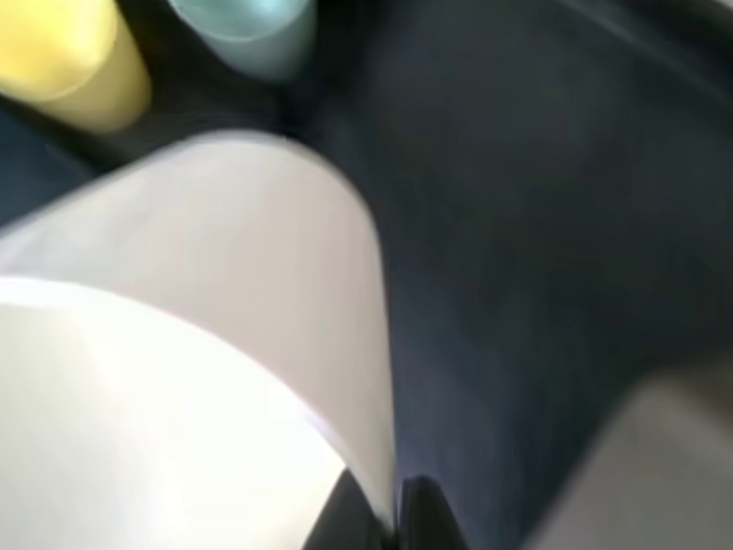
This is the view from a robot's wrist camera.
Is the distance from the camera to the white plastic cup @ (132, 364) smaller than the distance from the camera to the surface at (478, 402)? Return a boolean.
Answer: true
depth from camera for the surface at (375, 200)
In centimetres, please. A rough figure will do.
Answer: approximately 40 centimetres
Depth check: which is nearer the camera, the surface at (345, 531) or the surface at (577, 16)?
Answer: the surface at (345, 531)
Camera-to-surface at (697, 237) range, in centimetres? A rough figure will do.
Answer: approximately 37 centimetres
Estimate, in the real 3D scene, the distance from the white plastic cup @ (132, 364) to the surface at (375, 200). In centimetres, please. A rough figure will do.
Answer: approximately 27 centimetres
